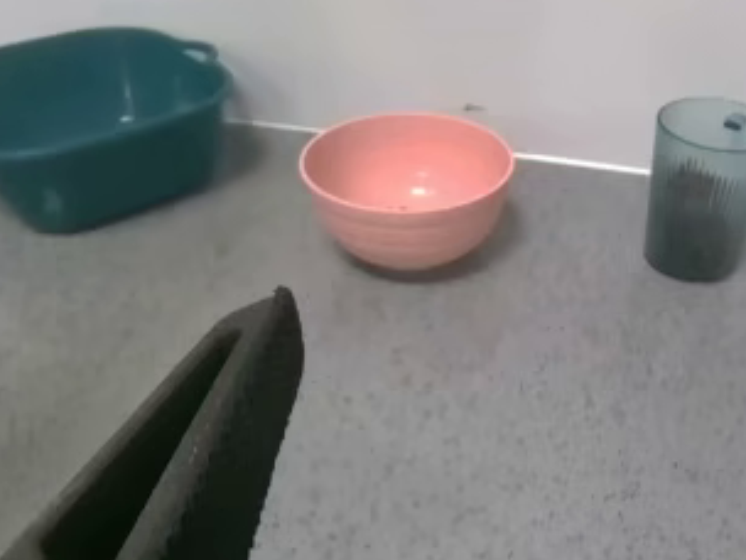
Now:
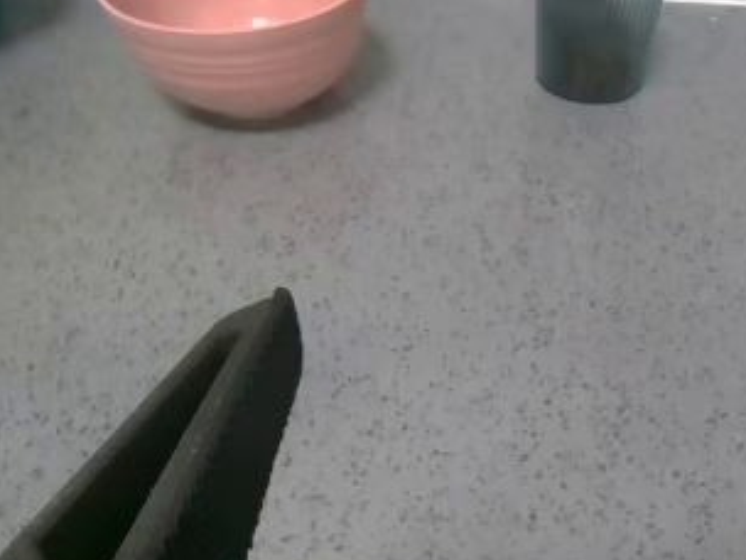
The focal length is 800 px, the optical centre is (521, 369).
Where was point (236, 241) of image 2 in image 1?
[385, 379]
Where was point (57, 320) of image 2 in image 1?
hidden
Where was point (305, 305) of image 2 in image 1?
[434, 439]
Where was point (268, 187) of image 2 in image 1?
[413, 334]
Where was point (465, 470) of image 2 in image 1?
out of view
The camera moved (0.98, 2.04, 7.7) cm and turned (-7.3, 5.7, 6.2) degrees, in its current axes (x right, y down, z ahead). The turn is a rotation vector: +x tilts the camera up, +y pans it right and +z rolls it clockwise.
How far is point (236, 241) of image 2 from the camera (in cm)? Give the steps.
In image 1: (385, 379)
Lens distortion: small
With the camera's turn undone = (385, 379) rotated by (7.3, -5.7, -6.2) degrees = (297, 295)
Disparity in x = 297 − 236 = 61 px
Pixels from centre = 297 − 521 = -224 px
Depth = (focal length × move right − pixels from centre × move ahead) / disparity = (800 × 0.98 − (-224) × 7.7) / 61 = (784 − (-1724.8)) / 61 = 2508.8 / 61 = 41.1 cm
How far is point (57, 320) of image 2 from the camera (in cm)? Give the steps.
In image 1: hidden, so can't triangulate
Depth ≈ 36.1 cm
